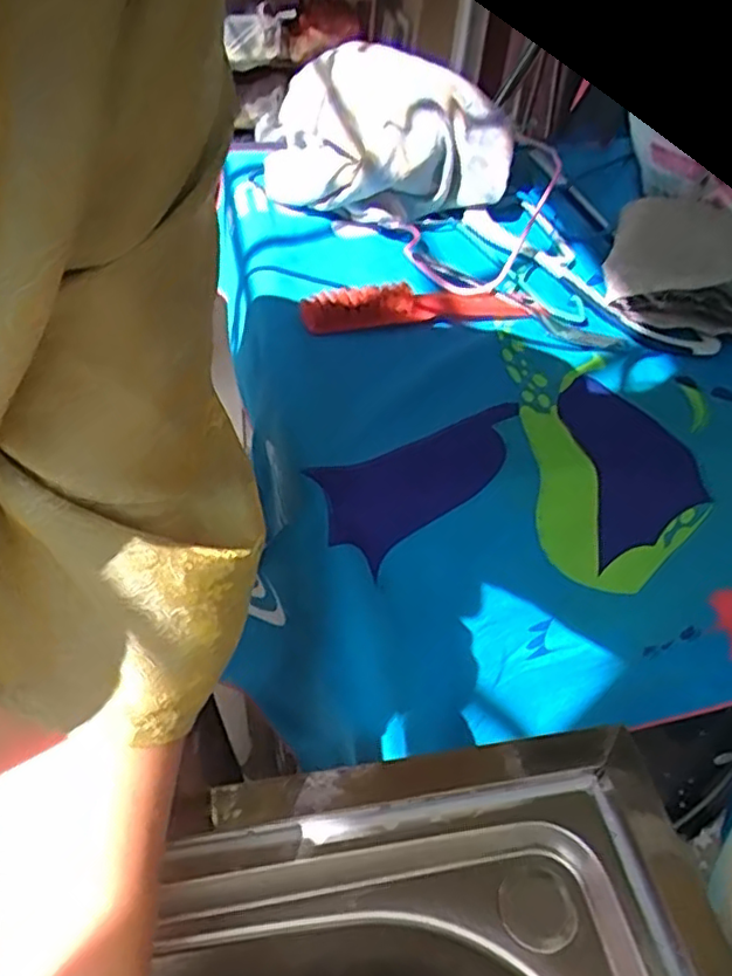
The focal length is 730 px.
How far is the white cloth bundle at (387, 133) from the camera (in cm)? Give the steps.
Opposite edges: (262, 137), (513, 137)
Physical size across the view: about 22.0 cm
Size in pixels = 513 - 262 = 251 px
Distance from the camera = focal length * physical size / size in pixels = 730 * 22.0 / 251 = 64.0 cm
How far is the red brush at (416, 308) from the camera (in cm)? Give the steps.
Opposite edges: (301, 319), (520, 302)
Physical size across the view: about 15.9 cm
Size in pixels = sqrt((520 - 301)^2 + (319 - 302)^2) = 220 px
Distance from the camera = focal length * physical size / size in pixels = 730 * 15.9 / 220 = 52.8 cm
